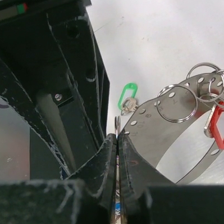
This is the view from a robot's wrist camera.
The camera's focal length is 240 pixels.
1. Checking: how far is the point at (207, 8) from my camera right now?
Its depth is about 38.7 cm.
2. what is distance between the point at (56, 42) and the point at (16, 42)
~2.3 cm
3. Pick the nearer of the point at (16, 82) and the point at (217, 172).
Closer: the point at (16, 82)
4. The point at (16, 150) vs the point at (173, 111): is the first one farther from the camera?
yes
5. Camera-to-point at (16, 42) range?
Its depth is about 14.0 cm.
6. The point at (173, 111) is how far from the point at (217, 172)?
Estimated: 14.7 cm.
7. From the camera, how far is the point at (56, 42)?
The camera is 14.1 cm from the point at (56, 42).
